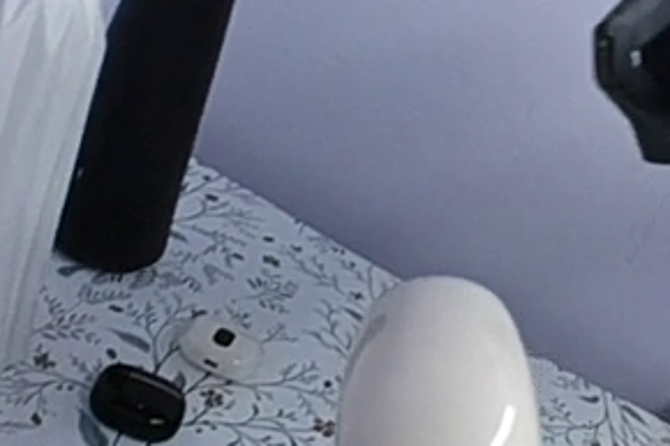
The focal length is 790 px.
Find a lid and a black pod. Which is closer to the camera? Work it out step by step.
Lid: at (437, 407), depth ≈ 7.4 cm
Black pod: at (135, 400), depth ≈ 39.2 cm
Depths: 7.4 < 39.2
Closer to the camera: lid
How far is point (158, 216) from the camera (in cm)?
53.4
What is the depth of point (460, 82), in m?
0.75
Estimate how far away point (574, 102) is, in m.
0.72
